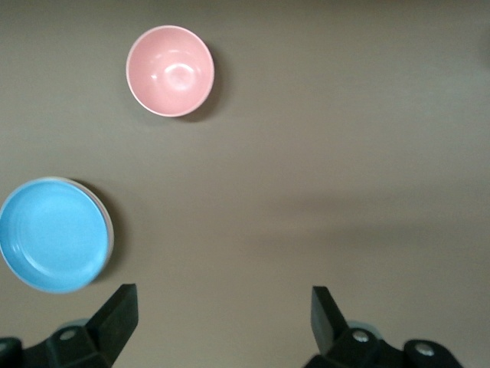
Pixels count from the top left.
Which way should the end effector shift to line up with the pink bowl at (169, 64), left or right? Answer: Left.
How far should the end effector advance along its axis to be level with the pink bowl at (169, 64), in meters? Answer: Around 0.356 meters.
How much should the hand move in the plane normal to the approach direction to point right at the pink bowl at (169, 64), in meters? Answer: Left: 0.115 meters and up: 0.220 meters.
